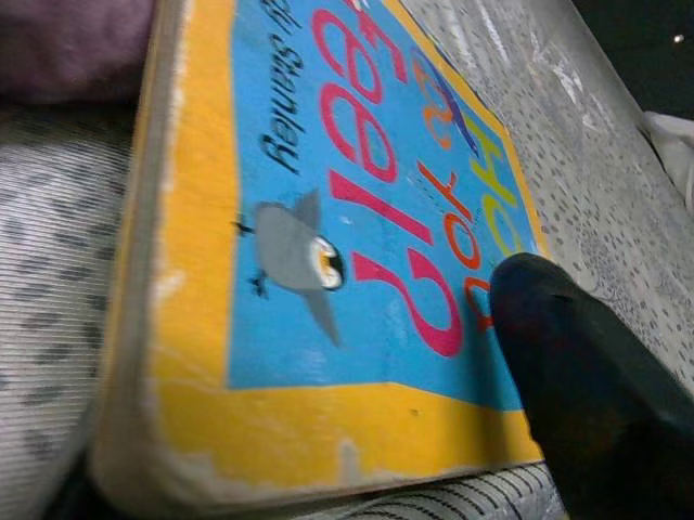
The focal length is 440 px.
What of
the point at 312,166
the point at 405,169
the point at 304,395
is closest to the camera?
the point at 304,395

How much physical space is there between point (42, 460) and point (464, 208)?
0.381 ft

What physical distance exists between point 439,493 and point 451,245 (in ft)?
0.196

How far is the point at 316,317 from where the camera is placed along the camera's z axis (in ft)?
0.220

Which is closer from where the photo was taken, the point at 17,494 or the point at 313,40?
the point at 17,494

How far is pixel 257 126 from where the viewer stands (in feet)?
0.247

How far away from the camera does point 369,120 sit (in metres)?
0.109

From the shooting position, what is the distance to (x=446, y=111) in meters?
0.159

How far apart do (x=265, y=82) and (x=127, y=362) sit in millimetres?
55

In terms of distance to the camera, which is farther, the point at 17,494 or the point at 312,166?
the point at 312,166

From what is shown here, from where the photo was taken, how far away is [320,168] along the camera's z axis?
8.4cm

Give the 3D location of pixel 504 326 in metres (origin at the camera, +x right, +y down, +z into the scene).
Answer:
(0.030, 0.013, 0.084)

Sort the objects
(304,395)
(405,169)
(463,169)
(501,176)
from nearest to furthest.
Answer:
(304,395) < (405,169) < (463,169) < (501,176)

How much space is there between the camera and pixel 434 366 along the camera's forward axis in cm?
8.6

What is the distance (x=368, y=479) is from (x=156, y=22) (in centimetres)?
8.1

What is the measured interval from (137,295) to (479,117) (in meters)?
0.171

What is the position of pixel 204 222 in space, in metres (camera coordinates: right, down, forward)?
(-0.020, -0.005, 0.060)

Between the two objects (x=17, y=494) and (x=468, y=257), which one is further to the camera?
(x=468, y=257)

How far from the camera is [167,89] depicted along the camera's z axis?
65mm

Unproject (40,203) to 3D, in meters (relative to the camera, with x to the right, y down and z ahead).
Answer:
(-0.056, -0.010, 0.080)

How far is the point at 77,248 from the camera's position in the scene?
0.267 ft

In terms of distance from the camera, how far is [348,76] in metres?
0.109
